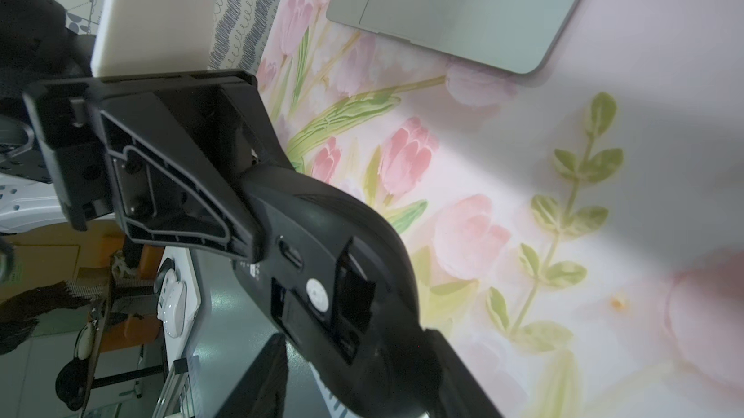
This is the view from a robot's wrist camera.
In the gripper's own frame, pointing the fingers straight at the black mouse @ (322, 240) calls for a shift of 1.0 centimetres to the left and 3.2 centimetres up.
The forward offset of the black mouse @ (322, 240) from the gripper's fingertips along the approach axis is 1.0 centimetres.
